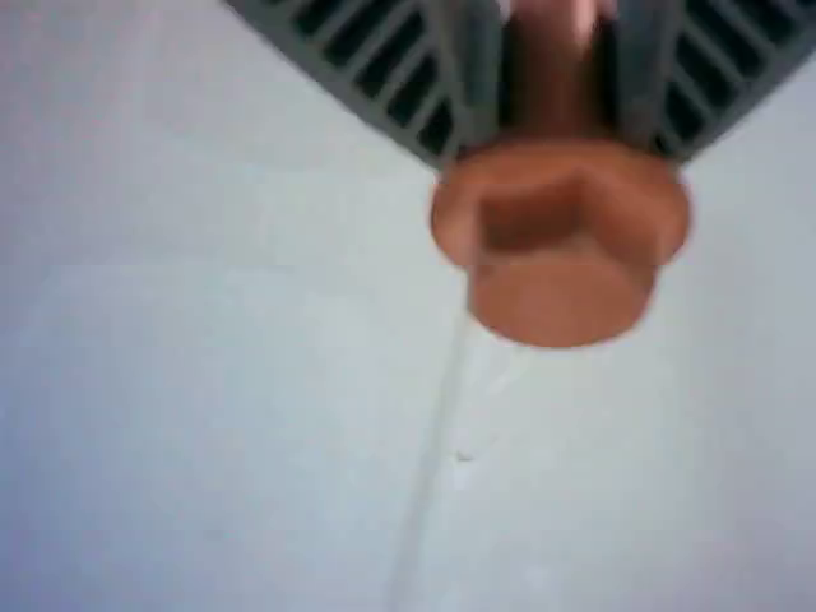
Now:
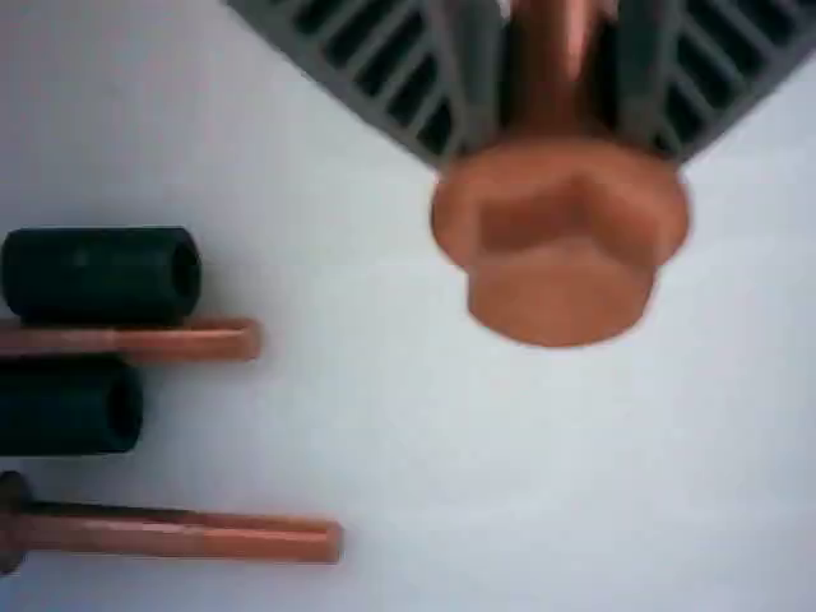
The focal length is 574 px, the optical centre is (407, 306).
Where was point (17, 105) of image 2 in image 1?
out of view
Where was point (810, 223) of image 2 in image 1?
out of view
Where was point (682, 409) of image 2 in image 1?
out of view
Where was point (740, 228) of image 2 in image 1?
out of view
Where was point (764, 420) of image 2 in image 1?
out of view
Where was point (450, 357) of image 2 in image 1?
[675, 364]
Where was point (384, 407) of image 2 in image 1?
[572, 398]
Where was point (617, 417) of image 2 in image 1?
out of view
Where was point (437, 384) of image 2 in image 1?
[646, 390]
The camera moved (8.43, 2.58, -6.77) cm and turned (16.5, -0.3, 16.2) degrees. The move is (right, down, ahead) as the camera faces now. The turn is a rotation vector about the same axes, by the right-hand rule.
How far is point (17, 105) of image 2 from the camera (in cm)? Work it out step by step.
In image 1: out of view, so can't triangulate
Depth ~ 24.2 cm
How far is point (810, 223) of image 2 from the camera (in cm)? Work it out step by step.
In image 1: out of view, so can't triangulate
Depth ~ 26.3 cm
